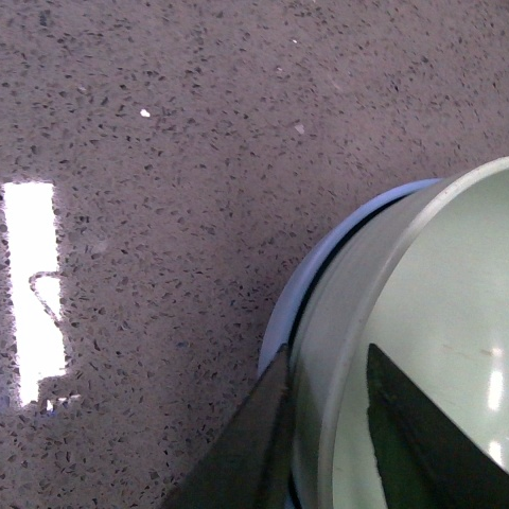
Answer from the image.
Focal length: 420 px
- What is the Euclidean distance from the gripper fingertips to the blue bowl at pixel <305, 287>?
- 1.9 cm.
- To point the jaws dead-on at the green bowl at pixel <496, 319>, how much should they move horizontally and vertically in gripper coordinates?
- The gripper should go 7.7 cm right and 3.5 cm down.
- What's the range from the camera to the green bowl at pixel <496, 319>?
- Estimated at 16.8 cm.
